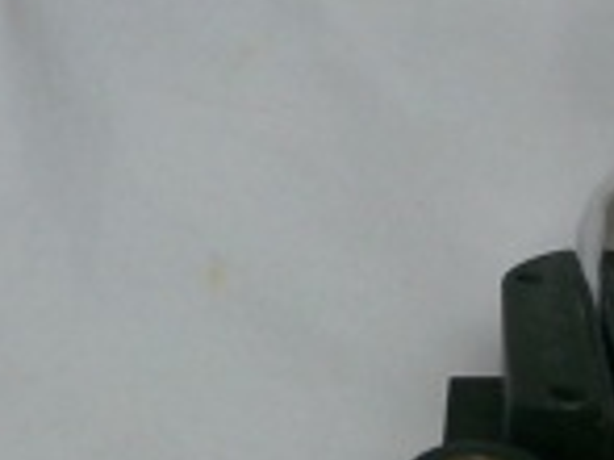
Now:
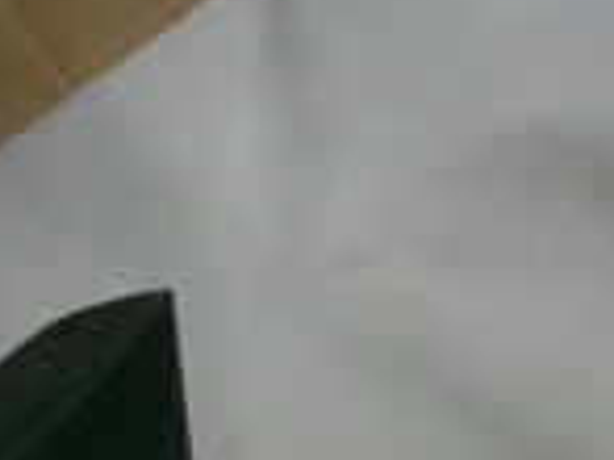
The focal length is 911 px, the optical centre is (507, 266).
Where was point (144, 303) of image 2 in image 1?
on the gripper
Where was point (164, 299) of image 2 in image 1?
on the gripper
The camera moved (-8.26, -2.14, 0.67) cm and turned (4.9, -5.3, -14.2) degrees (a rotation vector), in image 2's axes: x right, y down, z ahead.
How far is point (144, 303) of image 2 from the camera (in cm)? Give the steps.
Same point in image 1: it moves with the camera, so can't triangulate
Estimated depth ≈ 8.6 cm
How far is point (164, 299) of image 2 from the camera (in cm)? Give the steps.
Same point in image 1: it moves with the camera, so can't triangulate
Estimated depth ≈ 8.7 cm
